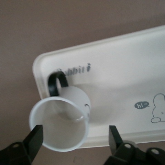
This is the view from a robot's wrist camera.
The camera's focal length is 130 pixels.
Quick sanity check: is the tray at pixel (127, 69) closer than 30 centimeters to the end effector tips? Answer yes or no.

Yes.

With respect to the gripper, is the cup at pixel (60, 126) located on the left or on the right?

left

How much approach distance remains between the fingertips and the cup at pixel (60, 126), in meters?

0.097

